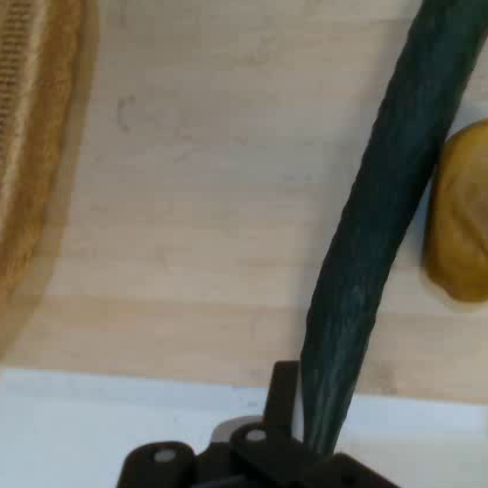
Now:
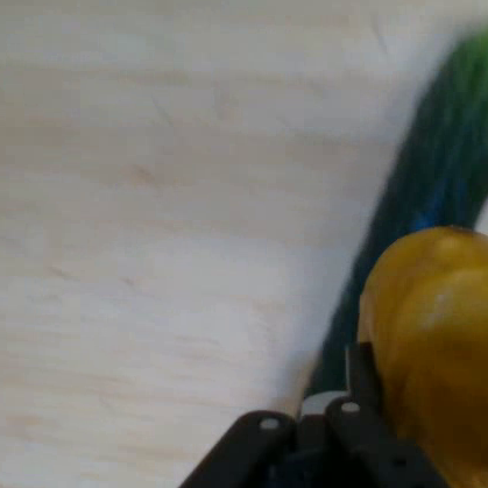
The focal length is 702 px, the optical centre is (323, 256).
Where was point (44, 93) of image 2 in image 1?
[169, 6]
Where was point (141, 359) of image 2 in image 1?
[251, 197]
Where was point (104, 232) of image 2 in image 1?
[218, 105]
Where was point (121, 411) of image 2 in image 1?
[237, 237]
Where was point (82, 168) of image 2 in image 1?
[200, 59]
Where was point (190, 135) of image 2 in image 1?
[281, 27]
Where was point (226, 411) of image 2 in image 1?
[318, 229]
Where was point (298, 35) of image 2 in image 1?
out of view
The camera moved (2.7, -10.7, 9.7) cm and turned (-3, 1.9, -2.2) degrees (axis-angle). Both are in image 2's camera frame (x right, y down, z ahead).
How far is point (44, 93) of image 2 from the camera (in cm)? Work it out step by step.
Same point in image 1: (169, 6)
Lens distortion: small
Corrected for the turn = (169, 6) rotated by (3, -1.9, 2.2) degrees = (152, -45)
Shift in y = -45 - 93 = -138 px
Pixels from centre = -45 - 256 = -301 px
Depth = (focal length * move down - pixels from centre * move ahead) / shift = (702 * (-10.7) - (-301) * 9.7) / (-138) = (-7511.4 - (-2919.7)) / (-138) = -4591.7 / (-138) = 33.3 cm
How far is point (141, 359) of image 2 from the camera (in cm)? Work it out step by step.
Same point in image 1: (251, 197)
Lens distortion: small
Corrected for the turn = (251, 197) rotated by (3, -1.9, 2.2) degrees = (230, 156)
Shift in y = 156 - 359 = -203 px
Pixels from centre = 156 - 256 = -100 px
Depth = (focal length * move down - pixels from centre * move ahead) / shift = (702 * (-10.7) - (-100) * 9.7) / (-203) = (-7511.4 - (-970)) / (-203) = -6541.4 / (-203) = 32.2 cm
